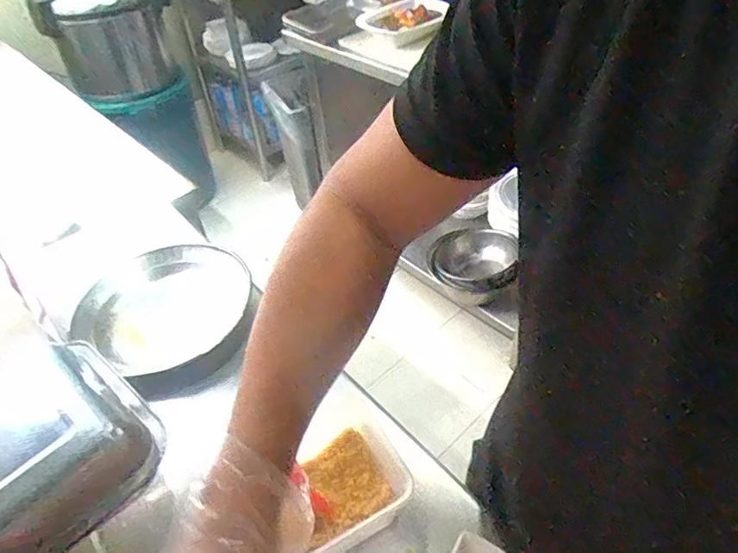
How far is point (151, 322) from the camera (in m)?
0.664
